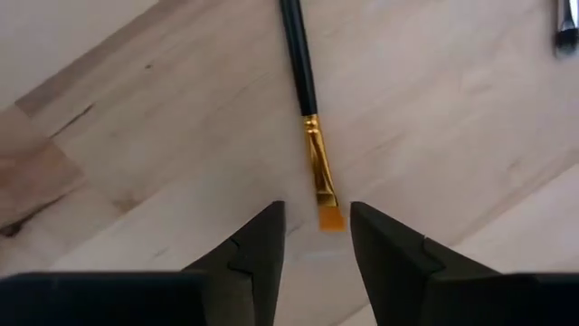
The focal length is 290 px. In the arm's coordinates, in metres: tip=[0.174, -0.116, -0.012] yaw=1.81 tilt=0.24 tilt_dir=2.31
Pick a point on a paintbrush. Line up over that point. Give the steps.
Paintbrush: at (332, 221)
Spot straight below the gripper: (315, 211)
Offset right in the image: about 0.007 m
Offset up in the image: about -0.005 m
Image right, in the arm's axes = (cos(yaw), sin(yaw)) = (cos(1.81), sin(1.81)) = (-0.237, 0.972)
Image up, in the arm's axes = (-sin(yaw), cos(yaw)) = (-0.972, -0.237)
Move = offset right * image right + offset up * image up = 0.007 * (-0.237, 0.972) + (-0.005) * (-0.972, -0.237) = (0.003, 0.008) m
New position = tip + move = (0.174, -0.116) + (0.003, 0.008) = (0.177, -0.108) m
Length of the move = sqrt(0.003^2 + 0.008^2) = 0.009 m
Lined up before moving (within 0.02 m)? 0.009 < 0.02, so yes
